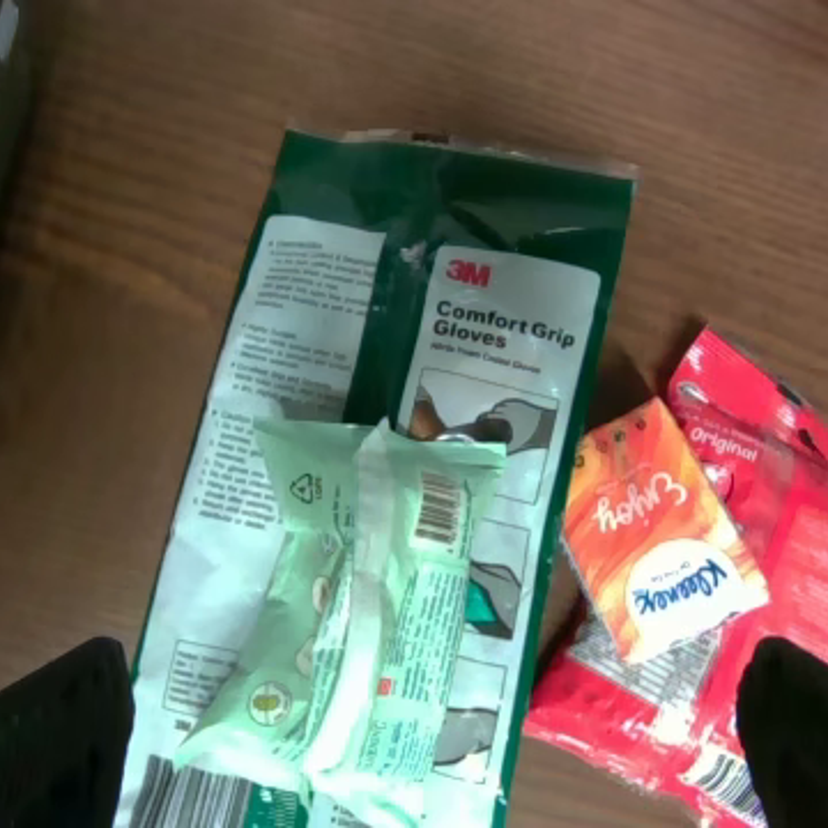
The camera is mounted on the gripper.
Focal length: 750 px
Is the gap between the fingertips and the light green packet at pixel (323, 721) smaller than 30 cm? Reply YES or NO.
YES
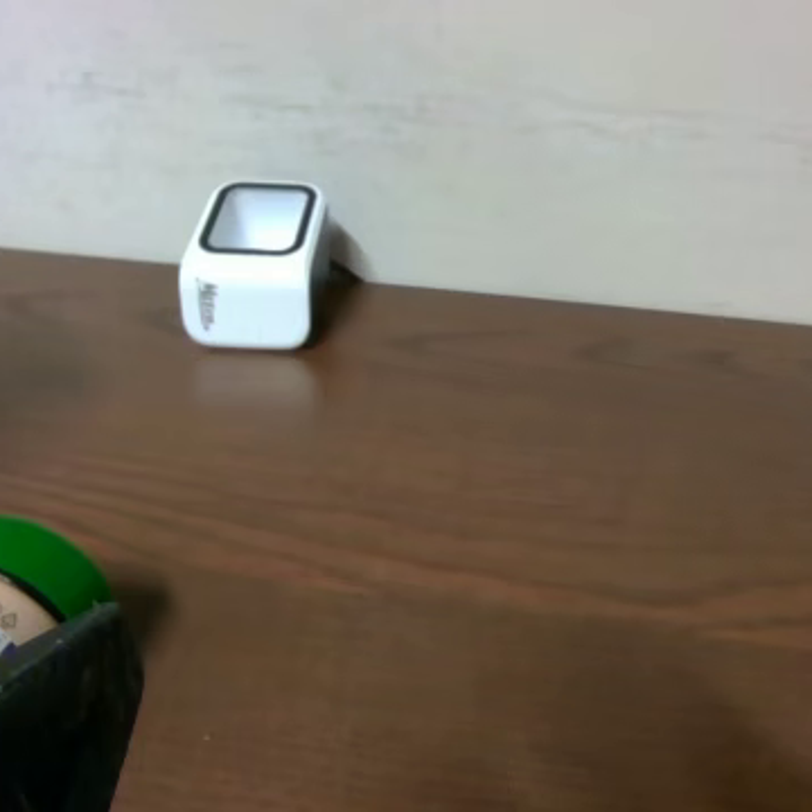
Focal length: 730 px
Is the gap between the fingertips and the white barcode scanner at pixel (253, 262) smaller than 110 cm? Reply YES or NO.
YES
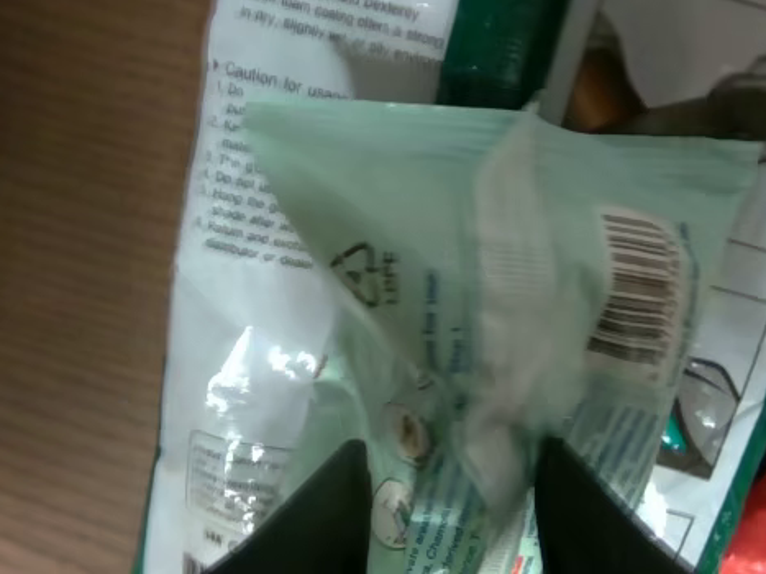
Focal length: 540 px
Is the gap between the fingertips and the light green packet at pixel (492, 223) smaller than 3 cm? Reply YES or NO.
NO
